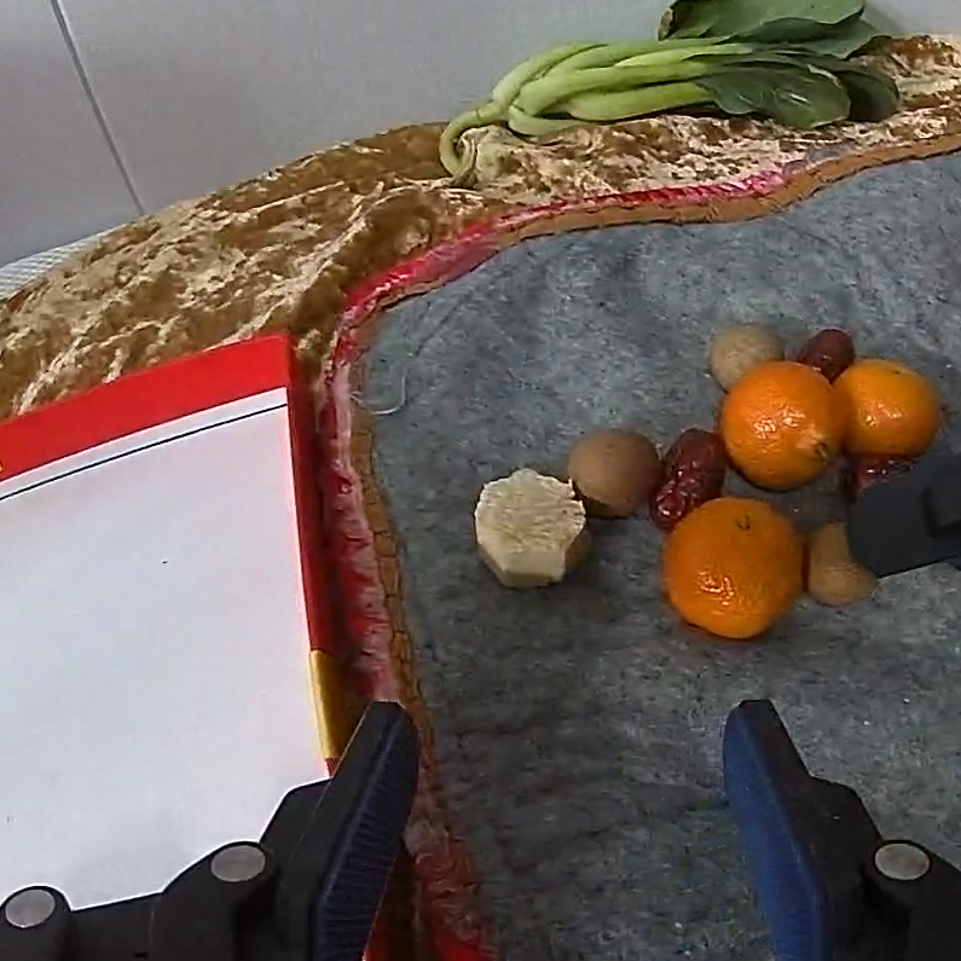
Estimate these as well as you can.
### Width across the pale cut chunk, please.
The physical width of the pale cut chunk comes out to 1.1 inches.

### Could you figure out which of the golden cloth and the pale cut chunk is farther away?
Between the golden cloth and the pale cut chunk, the greater distance from the camera belongs to the golden cloth.

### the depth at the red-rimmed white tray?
From where the picture was taken, the red-rimmed white tray is about 8.3 inches away.

